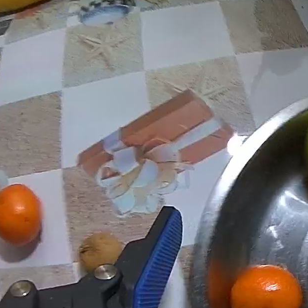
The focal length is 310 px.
i need the depth for the steel bowl at x=246, y=165
Use a full sentence.
Seen from the camera, the steel bowl at x=246, y=165 lies at a depth of 15.1 centimeters.
i need the depth for the small brown fruit at x=99, y=249
Use a full sentence.
The camera's distance to the small brown fruit at x=99, y=249 comes out to 15.9 centimeters.
How far from the steel bowl at x=246, y=165 is the small brown fruit at x=99, y=249? Use a full sentence.
The distance from the small brown fruit at x=99, y=249 to the steel bowl at x=246, y=165 is 9.1 centimeters.
Give the depth of pixel x=301, y=78 relative to the camera. Tell me briefly.
Pixel x=301, y=78 has a depth from the camera of 19.6 centimeters.
What's the camera depth reading for pixel x=247, y=163? Tell me briefly.
Measured from the camera, pixel x=247, y=163 is 15.2 centimeters away.
Distance of pixel x=106, y=240 from the lens? Use a full sentence.
The estimated depth of pixel x=106, y=240 from the camera is 16.3 centimeters.
Of pixel x=4, y=114 and pixel x=37, y=301, is the latter farther from the camera?
no
Find the distance between pixel x=70, y=254 and the camera. Tell me briefly.
Pixel x=70, y=254 lies at roughly 18.4 centimeters from the camera.
